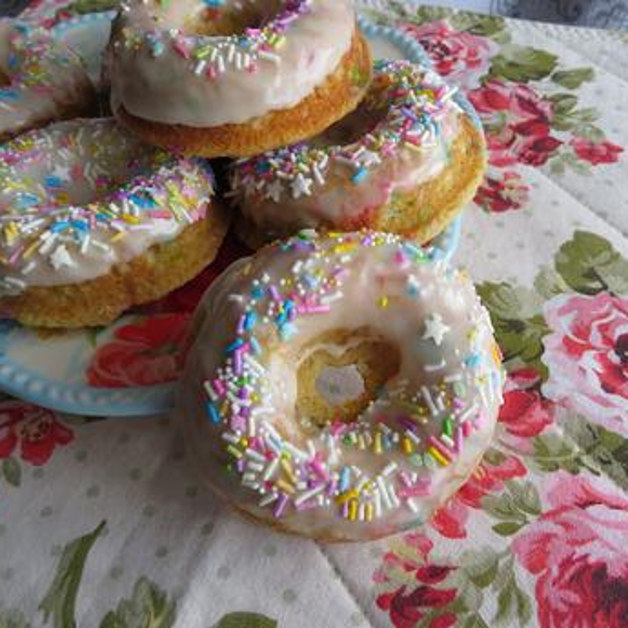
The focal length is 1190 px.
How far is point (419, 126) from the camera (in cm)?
33.5
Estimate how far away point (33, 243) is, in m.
0.316
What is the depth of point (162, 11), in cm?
34.5
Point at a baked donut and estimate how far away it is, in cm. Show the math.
Position in the image: (339, 384)
Opposite edges: (182, 425), (496, 344)
Span in pixels = √((496 - 182)² + (425 - 344)²) = 324 px
Real span ≈ 8.0 cm
Distance from the camera = focal length · real span / span in pixels = 1190 · 8.0 / 324 = 29.4 cm
